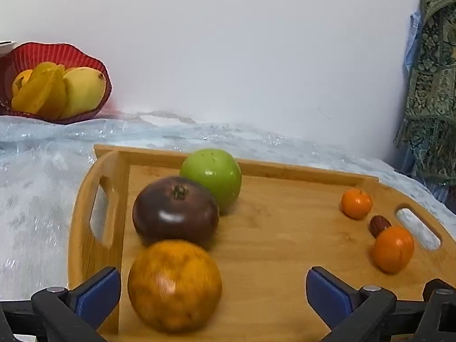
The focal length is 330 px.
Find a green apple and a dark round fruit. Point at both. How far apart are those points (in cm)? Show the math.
Green apple: at (213, 168), depth ≈ 28.8 cm
Dark round fruit: at (173, 207), depth ≈ 23.4 cm
Gap across the image ≈ 4.1 cm
Depth gap = 28.8 − 23.4 = 5.4 cm
Total distance = √(gap across the image² + depth gap²) = √(4.1² + 5.4²) = 6.8 cm
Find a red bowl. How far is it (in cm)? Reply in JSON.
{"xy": [27, 55], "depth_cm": 52.2}
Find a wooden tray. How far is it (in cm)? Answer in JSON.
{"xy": [285, 225], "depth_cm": 31.9}
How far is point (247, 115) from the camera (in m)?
0.735
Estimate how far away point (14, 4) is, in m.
0.535
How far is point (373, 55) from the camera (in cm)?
70.1
